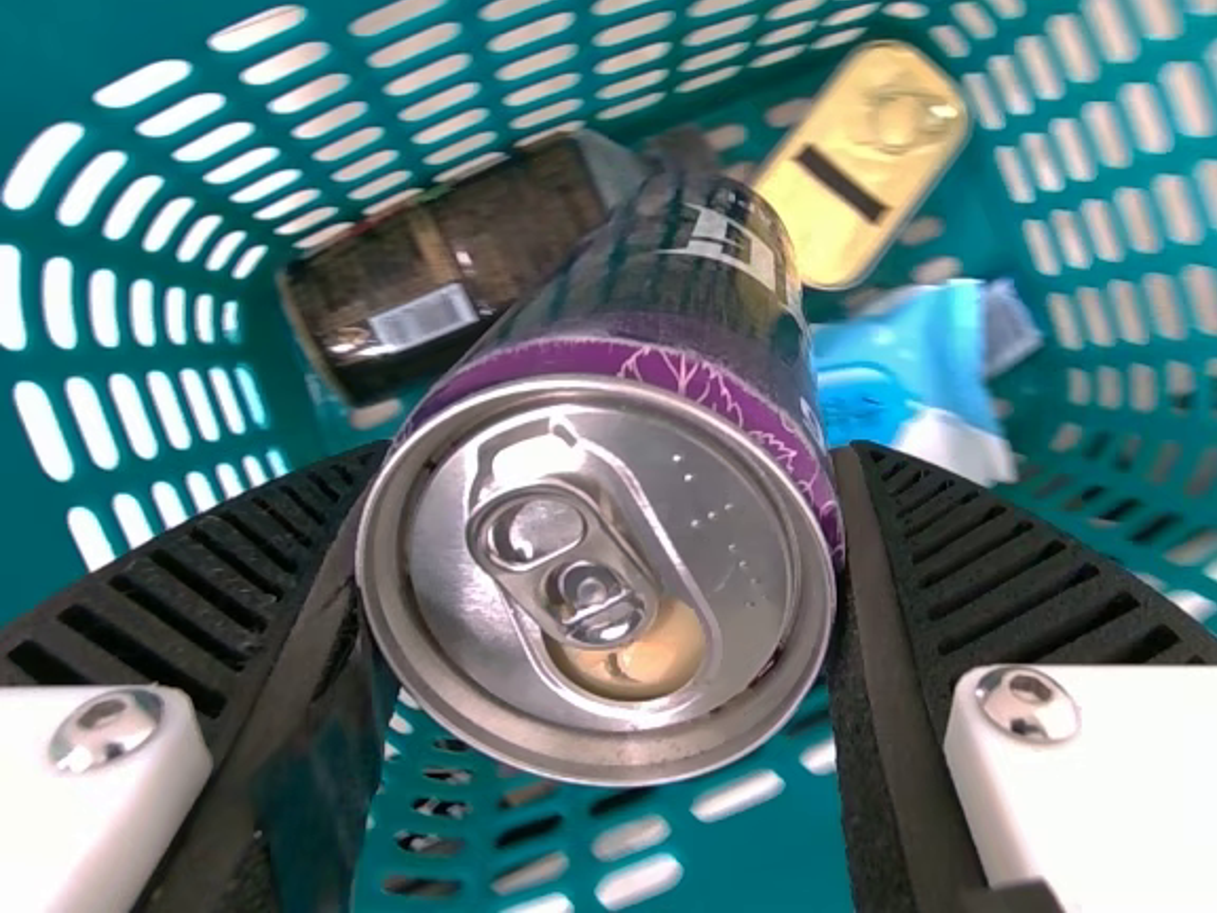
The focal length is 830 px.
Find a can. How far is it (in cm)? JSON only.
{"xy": [387, 305], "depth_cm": 28.4}
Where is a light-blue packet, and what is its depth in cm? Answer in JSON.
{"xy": [903, 368], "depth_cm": 30.4}
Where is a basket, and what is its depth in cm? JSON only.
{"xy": [241, 72], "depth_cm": 20.5}
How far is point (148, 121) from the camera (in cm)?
20.7
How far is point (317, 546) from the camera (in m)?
0.098
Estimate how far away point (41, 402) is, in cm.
20.7
